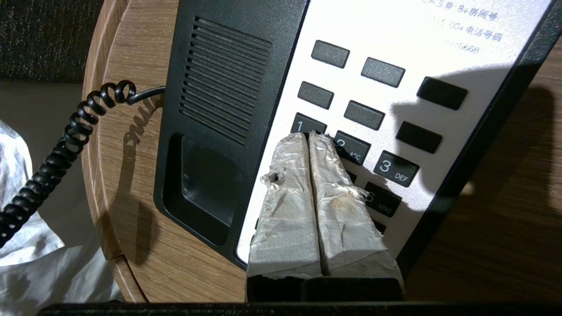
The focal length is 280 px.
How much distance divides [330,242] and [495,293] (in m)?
0.121

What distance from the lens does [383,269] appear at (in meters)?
0.069

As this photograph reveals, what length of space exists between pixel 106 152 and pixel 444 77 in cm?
24.8

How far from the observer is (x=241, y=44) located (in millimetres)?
129

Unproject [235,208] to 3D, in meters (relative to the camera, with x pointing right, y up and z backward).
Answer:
(-0.028, -0.030, -0.167)

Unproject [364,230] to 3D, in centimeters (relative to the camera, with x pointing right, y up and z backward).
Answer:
(2.3, -2.0, -7.8)

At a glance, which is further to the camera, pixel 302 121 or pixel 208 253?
pixel 208 253

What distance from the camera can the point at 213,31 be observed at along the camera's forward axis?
0.432 ft

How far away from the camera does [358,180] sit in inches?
4.72

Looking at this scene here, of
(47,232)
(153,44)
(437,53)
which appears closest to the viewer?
(437,53)

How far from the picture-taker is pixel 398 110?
0.353ft

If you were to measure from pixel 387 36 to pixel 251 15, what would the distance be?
0.059 m

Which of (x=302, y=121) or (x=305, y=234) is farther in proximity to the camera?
(x=302, y=121)

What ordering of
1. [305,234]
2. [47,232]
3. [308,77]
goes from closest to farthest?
[305,234] < [308,77] < [47,232]

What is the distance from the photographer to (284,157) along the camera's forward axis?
0.106m

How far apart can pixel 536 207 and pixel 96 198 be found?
30.8cm

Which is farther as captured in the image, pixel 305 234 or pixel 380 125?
pixel 380 125

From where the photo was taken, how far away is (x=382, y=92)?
0.109 metres

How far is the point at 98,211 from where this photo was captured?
0.825ft

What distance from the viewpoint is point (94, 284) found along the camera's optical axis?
603 mm

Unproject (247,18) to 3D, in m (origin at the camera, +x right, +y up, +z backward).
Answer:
(-0.015, 0.062, -0.123)

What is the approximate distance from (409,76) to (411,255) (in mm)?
73

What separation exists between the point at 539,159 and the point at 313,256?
118 millimetres
